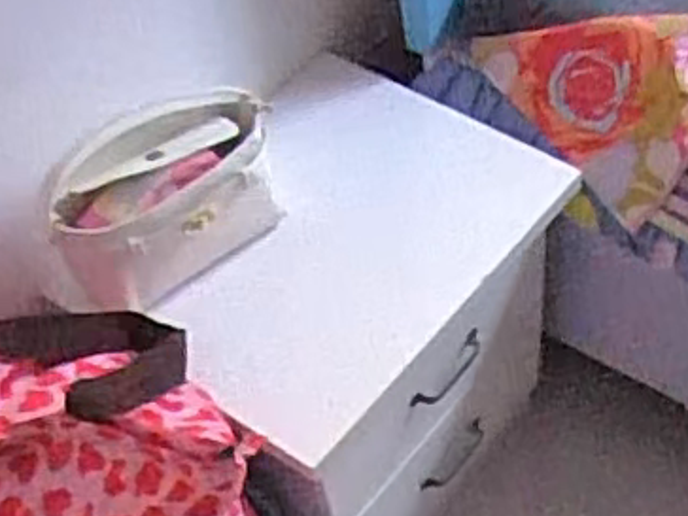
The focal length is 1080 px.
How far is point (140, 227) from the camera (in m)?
0.999
